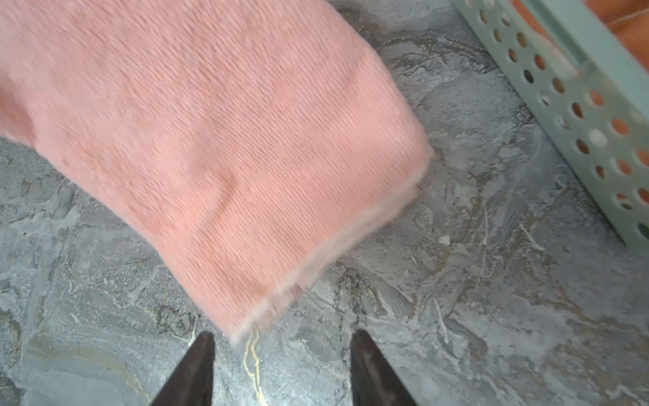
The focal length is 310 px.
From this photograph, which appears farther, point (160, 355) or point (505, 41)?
point (160, 355)

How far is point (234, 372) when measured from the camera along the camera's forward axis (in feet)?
0.696

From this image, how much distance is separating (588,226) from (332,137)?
15.2 centimetres

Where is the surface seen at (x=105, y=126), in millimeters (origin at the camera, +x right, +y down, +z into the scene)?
(-104, -34, 132)

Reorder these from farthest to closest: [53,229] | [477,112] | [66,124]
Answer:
1. [53,229]
2. [477,112]
3. [66,124]

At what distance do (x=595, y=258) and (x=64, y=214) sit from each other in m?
0.386

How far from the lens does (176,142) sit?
14.1cm

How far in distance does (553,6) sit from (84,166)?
0.220 meters

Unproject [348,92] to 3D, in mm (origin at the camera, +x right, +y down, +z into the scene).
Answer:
(11, -53, 157)

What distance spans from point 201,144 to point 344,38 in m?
0.086

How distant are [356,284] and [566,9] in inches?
6.42

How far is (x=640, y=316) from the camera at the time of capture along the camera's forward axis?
0.617 feet

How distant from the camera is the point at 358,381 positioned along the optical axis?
3.45 inches

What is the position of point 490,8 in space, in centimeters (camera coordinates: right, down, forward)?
(9.5, -10.6, 18.5)

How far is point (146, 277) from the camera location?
0.232 metres

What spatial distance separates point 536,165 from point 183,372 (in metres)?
0.214

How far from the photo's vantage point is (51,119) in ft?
0.414

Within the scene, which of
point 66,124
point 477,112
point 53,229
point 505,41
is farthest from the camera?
point 53,229

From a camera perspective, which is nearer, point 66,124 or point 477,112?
point 66,124

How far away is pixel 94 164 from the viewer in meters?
0.139

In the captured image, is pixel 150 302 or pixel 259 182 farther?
pixel 150 302

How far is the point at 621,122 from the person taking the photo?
15.2 centimetres

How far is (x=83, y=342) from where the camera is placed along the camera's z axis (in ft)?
0.763
